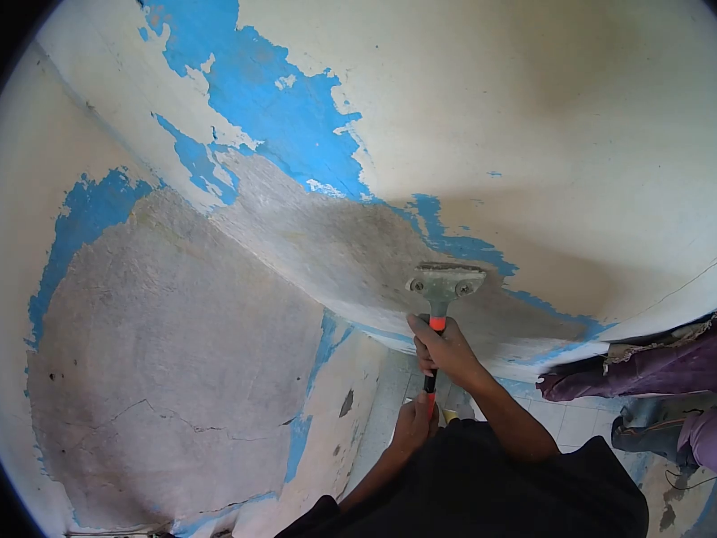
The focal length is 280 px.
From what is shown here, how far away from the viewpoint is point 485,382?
31.9 cm

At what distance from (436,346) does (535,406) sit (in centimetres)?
172.5

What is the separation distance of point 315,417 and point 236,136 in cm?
116.4

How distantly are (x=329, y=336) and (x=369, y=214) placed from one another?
869 millimetres

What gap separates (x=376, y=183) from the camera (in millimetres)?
235

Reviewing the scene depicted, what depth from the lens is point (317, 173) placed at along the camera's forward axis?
0.251 m

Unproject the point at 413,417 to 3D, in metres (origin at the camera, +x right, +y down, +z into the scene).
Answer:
(0.085, 0.240, 0.395)

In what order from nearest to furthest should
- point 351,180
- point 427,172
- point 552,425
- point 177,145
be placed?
point 427,172, point 351,180, point 177,145, point 552,425

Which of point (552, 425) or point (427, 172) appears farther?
point (552, 425)

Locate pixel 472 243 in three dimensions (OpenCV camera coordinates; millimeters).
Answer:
(117, -27, 267)

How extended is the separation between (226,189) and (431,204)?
0.931ft

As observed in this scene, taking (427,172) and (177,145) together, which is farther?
(177,145)

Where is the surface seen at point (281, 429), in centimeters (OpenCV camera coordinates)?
(-28.6, 56.4, 83.7)

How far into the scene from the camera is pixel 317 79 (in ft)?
0.475

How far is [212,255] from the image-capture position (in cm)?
52.9

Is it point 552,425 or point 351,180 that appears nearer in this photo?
point 351,180

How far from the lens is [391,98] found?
144 millimetres

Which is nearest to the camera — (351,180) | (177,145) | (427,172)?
(427,172)

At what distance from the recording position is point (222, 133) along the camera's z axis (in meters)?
0.224

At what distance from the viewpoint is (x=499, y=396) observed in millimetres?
322

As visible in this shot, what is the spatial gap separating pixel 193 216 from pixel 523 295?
0.588m

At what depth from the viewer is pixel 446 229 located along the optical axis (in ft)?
0.864

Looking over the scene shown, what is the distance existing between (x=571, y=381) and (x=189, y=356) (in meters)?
0.992
